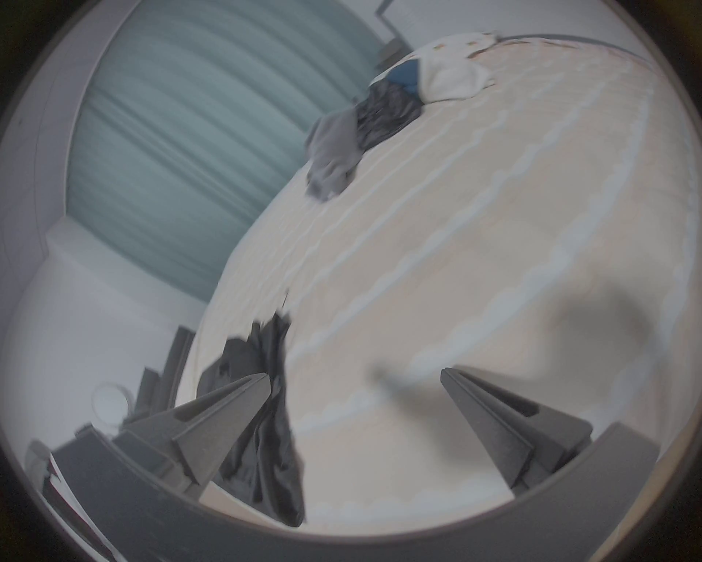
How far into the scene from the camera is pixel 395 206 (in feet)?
0.662

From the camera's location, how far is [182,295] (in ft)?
6.480

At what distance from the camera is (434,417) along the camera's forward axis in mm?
86

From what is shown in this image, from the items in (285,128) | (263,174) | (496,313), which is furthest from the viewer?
(263,174)

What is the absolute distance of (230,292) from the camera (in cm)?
62.0

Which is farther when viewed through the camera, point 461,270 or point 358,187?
point 358,187

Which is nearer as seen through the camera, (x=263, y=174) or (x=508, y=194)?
(x=508, y=194)

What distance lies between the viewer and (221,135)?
100.4cm

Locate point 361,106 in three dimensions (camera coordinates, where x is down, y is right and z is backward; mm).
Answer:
(-401, 24, -338)

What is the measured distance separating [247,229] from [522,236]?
189.4cm

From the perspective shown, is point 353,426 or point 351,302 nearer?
point 353,426

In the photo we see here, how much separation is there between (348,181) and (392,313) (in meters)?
0.297

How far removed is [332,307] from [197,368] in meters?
0.680

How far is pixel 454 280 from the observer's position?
0.120 m

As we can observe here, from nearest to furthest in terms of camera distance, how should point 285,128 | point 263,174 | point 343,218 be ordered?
point 343,218 < point 285,128 < point 263,174

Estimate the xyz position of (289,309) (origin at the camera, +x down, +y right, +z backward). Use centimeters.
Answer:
(3.9, -8.5, -25.4)

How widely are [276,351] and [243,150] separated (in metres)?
1.579

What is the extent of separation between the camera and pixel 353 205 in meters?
0.272

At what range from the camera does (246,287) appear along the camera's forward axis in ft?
1.572

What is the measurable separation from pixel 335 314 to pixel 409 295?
7.8 centimetres

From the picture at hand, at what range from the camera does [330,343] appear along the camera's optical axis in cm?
17.2

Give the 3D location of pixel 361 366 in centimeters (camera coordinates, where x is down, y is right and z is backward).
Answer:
(6.5, 0.8, -13.8)

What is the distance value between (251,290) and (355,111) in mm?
489
